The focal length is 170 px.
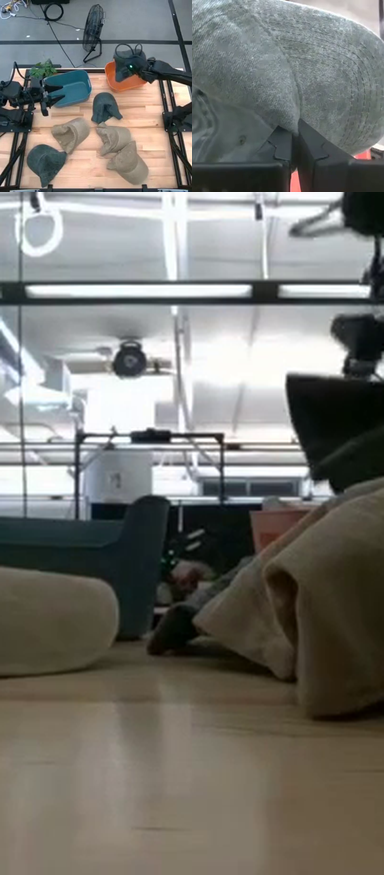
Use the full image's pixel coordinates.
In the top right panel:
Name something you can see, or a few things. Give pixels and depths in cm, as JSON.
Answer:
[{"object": "crown", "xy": [290, 125], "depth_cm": 9.3}, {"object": "brim", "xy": [346, 79], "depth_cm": 12.0}]

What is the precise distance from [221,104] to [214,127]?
0.02 m

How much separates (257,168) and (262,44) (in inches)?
3.10

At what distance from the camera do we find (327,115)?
0.397 feet

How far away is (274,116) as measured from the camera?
9.2 centimetres

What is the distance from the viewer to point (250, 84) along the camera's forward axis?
0.300 feet

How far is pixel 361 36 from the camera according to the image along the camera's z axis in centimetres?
11.7

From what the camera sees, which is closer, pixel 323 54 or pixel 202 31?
pixel 202 31

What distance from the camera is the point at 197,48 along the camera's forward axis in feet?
0.29

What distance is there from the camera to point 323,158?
61 millimetres

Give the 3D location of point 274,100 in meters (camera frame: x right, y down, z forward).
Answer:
(-0.007, 0.002, 0.092)

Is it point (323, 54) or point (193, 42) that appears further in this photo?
point (323, 54)

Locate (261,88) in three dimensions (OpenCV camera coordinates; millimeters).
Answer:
(-14, -4, 92)

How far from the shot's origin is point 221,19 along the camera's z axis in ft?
0.30

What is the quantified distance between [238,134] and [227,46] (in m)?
0.05

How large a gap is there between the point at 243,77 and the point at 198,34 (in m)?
0.03

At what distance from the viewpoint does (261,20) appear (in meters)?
0.10
